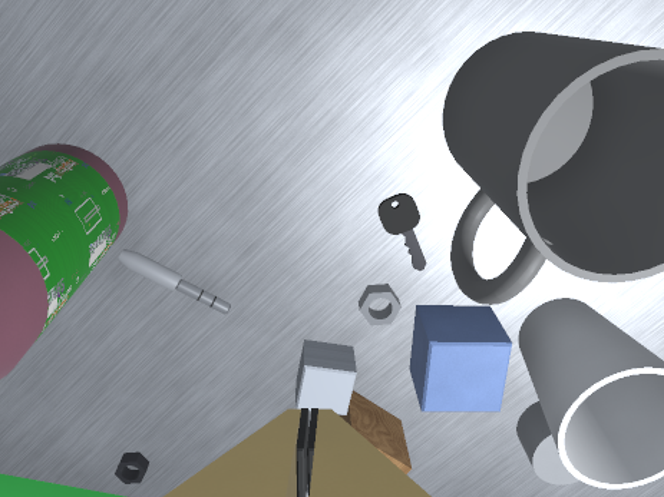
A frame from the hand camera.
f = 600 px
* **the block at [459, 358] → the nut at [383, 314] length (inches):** 1.9
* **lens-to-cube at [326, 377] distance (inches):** 12.2
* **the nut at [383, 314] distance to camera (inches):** 12.7
